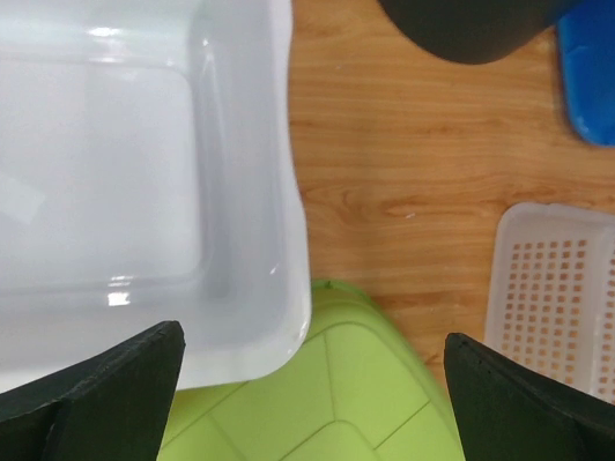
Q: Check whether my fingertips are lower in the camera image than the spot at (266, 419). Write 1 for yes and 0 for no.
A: 0
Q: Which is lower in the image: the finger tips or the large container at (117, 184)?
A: The finger tips
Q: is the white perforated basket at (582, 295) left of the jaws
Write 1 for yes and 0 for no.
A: 0
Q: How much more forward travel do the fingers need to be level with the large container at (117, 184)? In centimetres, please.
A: Approximately 23.1 centimetres
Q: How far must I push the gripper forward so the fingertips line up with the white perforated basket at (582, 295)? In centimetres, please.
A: Approximately 17.1 centimetres
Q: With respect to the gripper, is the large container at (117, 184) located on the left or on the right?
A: Left
